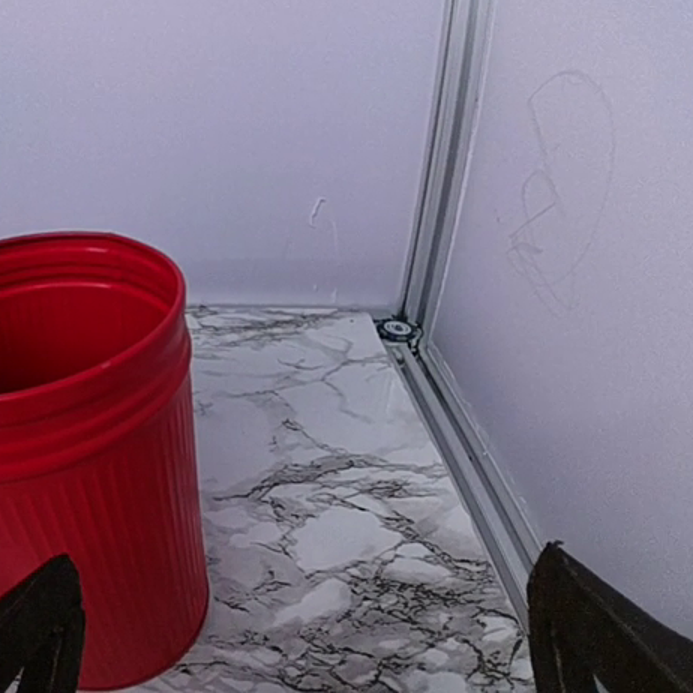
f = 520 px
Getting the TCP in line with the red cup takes 5.4 centimetres to the left and 1.0 centimetres up.
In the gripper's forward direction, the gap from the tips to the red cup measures 2.6 centimetres.
